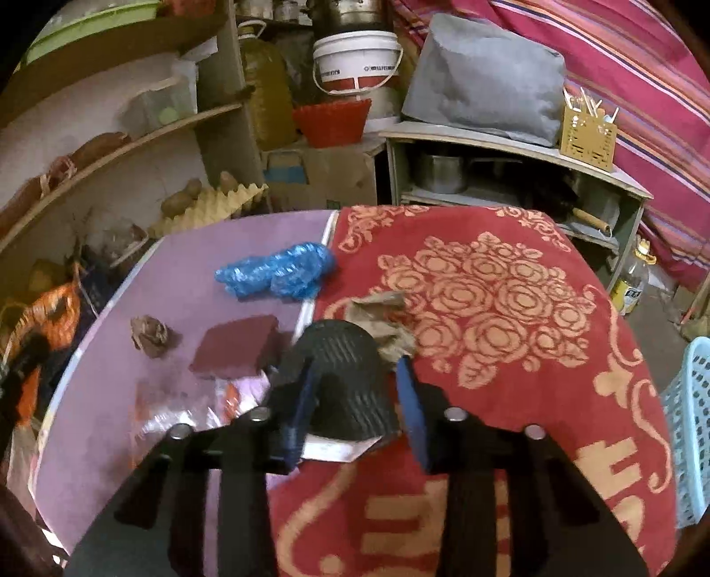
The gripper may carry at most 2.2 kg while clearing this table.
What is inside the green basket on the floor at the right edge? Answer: The basket at the right edge is light blue, not green, and its contents can't be seen.
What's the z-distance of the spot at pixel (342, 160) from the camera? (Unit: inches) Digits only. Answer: 24
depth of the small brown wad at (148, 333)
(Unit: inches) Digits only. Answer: 8
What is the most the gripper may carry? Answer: 2.2 kg
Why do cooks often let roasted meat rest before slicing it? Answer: Resting helps the meat keep more of its juices when it is cut.
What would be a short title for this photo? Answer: Gripper over a cluttered table
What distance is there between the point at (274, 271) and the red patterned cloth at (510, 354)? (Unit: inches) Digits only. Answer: 9
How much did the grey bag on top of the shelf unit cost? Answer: I can't tell what it cost from a photo.
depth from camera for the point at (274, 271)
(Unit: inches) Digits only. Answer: 10
